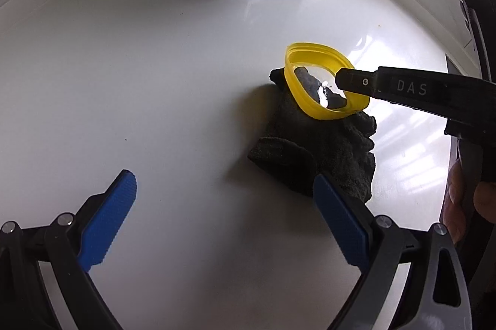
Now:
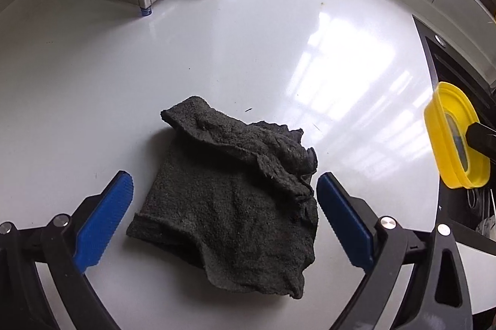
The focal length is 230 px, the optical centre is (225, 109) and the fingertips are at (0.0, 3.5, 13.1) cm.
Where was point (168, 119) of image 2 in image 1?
[277, 77]
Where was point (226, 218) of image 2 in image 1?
[326, 150]
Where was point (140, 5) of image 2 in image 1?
out of view
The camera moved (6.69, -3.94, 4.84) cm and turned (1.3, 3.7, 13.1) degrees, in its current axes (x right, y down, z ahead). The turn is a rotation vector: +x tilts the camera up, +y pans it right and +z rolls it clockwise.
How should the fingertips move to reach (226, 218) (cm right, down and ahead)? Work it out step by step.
Match in image 1: (326, 150)
Lens distortion: too large to triangulate
Estimated depth ≈ 10.7 cm
Right of the camera ≈ 0.1 cm
Down from the camera ≈ 5.6 cm
From the fingertips = (right, down, depth) − fingertips = (0.1, 5.6, 10.7) − (0.0, 3.5, 13.1) = (0.1, 2.1, -2.4) cm
Would closing now pinch that exact spot? maybe
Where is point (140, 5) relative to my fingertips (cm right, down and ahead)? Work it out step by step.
Match in image 1: out of view, so can't triangulate
Estimated depth ≈ 22.4 cm
Right of the camera ≈ -9.5 cm
Down from the camera ≈ -11.5 cm
From the fingertips = (right, down, depth) − fingertips = (-9.5, -11.5, 22.4) − (0.0, 3.5, 13.1) = (-9.5, -15.0, 9.3) cm
Would closing now pinch that exact spot? no
